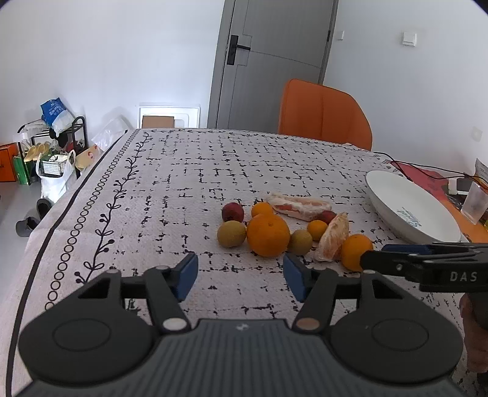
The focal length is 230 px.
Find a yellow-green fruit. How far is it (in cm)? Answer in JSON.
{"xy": [231, 233], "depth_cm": 20.4}
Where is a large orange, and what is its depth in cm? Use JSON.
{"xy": [268, 233], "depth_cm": 19.7}
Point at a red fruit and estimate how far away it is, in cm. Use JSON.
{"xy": [232, 211], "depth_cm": 23.2}
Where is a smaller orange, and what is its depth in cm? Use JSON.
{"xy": [356, 244], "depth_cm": 19.7}
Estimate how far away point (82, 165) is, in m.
1.295
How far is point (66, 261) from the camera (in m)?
0.156
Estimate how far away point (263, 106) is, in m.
1.638
